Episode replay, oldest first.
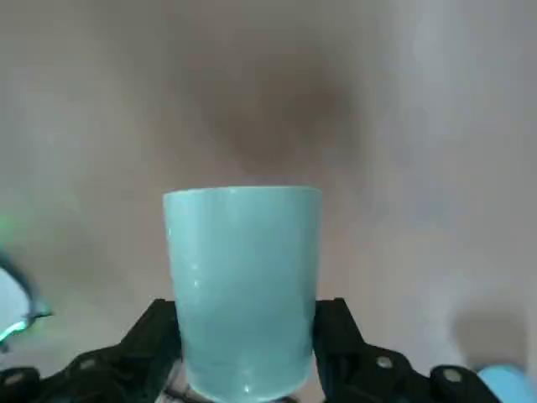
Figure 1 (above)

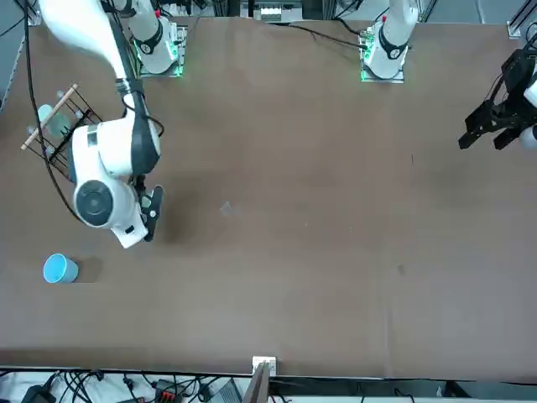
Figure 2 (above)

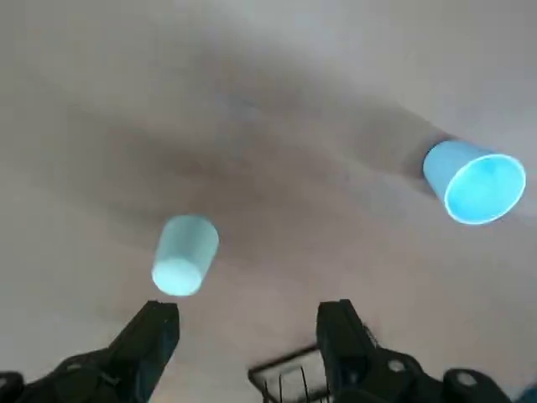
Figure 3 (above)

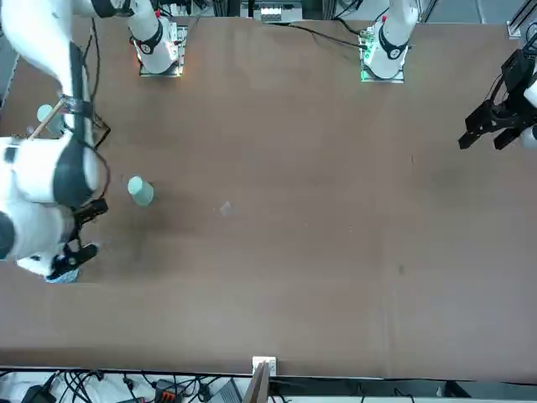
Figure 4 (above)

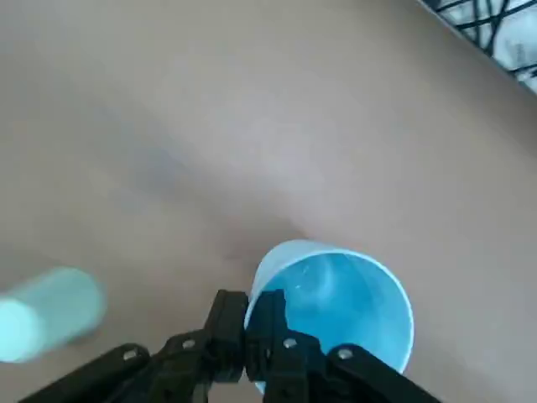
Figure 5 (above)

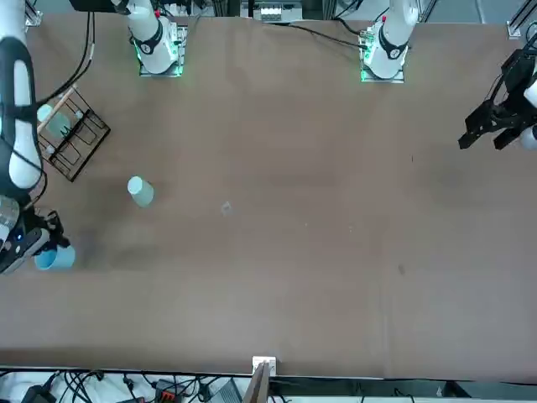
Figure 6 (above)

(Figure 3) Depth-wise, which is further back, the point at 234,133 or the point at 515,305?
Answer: the point at 515,305
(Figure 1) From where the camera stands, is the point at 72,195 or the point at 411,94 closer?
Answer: the point at 411,94
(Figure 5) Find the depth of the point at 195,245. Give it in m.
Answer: 0.347 m
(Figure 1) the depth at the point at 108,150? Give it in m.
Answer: 0.369 m
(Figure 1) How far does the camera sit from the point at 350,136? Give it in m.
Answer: 0.295 m
